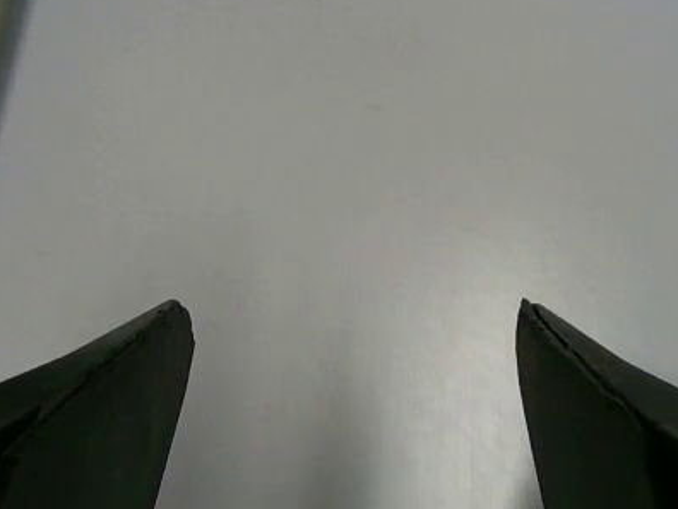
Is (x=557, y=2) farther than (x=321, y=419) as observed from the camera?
Yes

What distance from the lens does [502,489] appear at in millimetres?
317

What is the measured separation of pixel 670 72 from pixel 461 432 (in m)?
0.235

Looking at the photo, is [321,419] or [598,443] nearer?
[598,443]

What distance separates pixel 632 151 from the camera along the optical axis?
1.175ft

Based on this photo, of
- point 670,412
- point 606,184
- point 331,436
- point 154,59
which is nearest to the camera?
point 670,412

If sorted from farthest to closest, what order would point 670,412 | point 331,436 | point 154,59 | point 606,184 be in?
point 154,59 → point 606,184 → point 331,436 → point 670,412

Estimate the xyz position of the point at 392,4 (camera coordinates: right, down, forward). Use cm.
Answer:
(3.2, -14.5, 38.6)

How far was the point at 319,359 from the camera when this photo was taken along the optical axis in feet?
1.102

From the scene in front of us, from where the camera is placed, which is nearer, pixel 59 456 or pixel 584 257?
pixel 59 456

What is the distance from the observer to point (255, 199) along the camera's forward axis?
358 millimetres

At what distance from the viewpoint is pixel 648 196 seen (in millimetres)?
351

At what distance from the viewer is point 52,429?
9.0 centimetres

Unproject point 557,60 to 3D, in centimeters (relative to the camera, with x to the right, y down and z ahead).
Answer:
(12.5, -11.0, 37.4)

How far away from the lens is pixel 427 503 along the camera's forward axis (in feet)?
1.039

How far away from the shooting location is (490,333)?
1.102ft

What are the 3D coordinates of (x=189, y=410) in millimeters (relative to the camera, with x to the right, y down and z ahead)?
(-73, 76, 332)

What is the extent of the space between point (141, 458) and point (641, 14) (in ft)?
1.240

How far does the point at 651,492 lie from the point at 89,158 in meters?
0.347

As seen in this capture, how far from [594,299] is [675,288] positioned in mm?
43

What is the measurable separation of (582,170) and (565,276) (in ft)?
0.200

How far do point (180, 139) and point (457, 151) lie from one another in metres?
0.151

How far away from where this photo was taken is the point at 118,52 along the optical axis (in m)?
0.384
